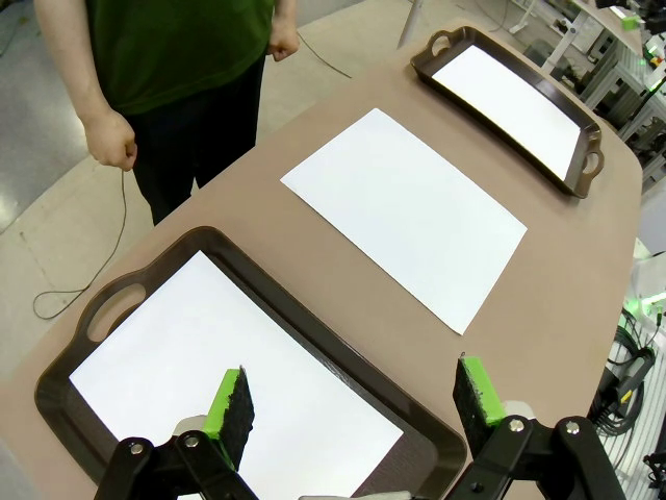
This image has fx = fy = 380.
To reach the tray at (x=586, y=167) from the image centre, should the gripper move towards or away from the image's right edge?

Towards.

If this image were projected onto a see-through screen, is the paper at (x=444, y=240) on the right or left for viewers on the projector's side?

Right.

